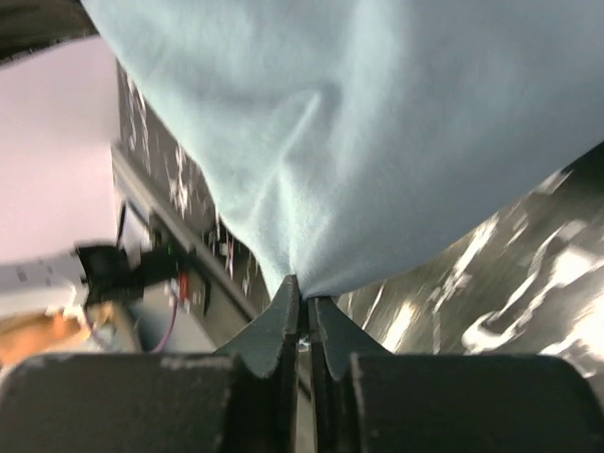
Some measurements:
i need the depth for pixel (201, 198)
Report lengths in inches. about 20.5 inches
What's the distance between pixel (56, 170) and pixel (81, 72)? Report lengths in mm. about 198 millimetres
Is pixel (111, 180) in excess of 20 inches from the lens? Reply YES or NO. YES
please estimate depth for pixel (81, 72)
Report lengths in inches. about 25.7 inches
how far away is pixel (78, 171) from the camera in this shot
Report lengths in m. about 0.767 metres
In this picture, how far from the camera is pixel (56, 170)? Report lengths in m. about 0.738 metres
